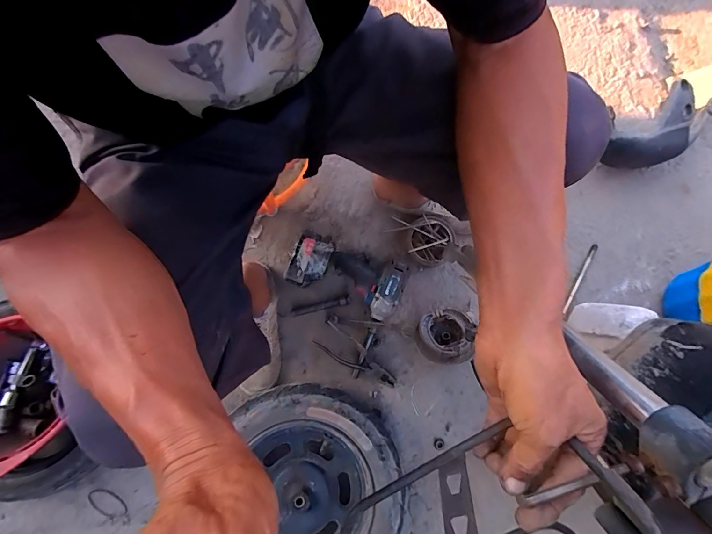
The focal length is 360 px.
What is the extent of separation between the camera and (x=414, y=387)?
77.7 centimetres

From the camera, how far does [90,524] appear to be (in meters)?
0.679

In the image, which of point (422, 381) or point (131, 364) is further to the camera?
point (422, 381)

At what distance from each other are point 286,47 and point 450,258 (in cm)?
34.7

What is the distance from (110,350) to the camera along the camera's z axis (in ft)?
0.788

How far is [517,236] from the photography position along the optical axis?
10.81 inches

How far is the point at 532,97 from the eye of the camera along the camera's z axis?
27.5 cm

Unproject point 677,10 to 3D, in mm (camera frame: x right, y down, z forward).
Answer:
(869, -694, 979)

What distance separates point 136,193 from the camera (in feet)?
1.244

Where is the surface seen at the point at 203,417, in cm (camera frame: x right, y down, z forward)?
(-9.1, 9.0, 21.7)

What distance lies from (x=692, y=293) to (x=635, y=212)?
23.3cm

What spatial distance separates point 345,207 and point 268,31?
21.64 inches

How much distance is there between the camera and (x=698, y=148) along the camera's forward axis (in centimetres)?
91.1

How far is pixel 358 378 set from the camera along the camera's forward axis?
30.83 inches

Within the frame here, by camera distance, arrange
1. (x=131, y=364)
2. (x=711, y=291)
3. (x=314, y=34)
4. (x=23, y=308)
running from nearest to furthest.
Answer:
(x=131, y=364), (x=23, y=308), (x=314, y=34), (x=711, y=291)

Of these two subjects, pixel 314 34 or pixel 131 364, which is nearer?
pixel 131 364

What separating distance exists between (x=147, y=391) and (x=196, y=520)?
91 mm

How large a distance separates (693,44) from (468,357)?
3.463 ft

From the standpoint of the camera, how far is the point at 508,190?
0.279 metres

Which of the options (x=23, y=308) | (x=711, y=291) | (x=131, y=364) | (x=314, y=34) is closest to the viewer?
(x=131, y=364)

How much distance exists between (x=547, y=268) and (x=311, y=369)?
0.606m

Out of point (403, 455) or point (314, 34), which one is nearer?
point (314, 34)

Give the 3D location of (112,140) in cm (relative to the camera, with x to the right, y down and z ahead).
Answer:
(-28.1, -14.6, 41.7)
